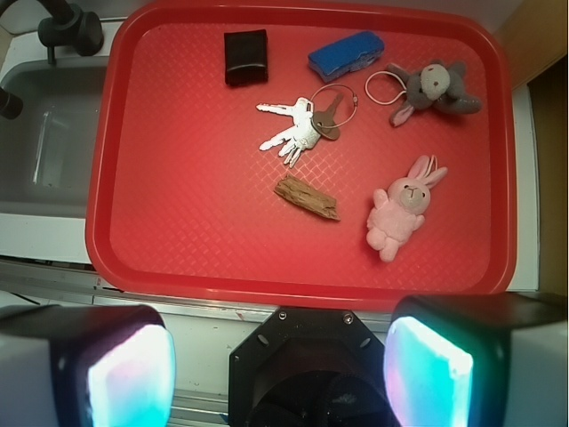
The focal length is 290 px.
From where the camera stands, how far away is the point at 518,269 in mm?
276

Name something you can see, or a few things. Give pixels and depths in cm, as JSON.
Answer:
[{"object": "small bright blue rectangular sponge", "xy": [346, 52], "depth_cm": 27.7}]

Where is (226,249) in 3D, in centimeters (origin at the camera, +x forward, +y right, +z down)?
(27.9, -4.2, 3.0)

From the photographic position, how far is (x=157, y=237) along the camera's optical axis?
0.282 metres

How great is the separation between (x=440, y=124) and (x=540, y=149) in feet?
0.390

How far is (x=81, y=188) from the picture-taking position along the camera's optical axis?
0.971 feet

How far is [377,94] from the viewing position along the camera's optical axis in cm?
28.9

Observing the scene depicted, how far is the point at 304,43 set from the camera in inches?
11.72

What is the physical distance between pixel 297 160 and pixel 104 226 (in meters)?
0.198

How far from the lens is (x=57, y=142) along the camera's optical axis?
0.303 m

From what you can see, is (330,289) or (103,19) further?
(103,19)

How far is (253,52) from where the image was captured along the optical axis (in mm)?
277

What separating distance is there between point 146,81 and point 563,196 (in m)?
0.437

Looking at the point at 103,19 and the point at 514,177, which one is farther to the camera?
the point at 103,19

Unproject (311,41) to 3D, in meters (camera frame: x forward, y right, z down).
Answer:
(0.298, 0.043, -0.184)

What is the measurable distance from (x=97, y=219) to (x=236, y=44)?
0.709 feet

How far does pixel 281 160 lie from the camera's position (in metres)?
0.285

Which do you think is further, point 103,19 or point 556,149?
point 103,19
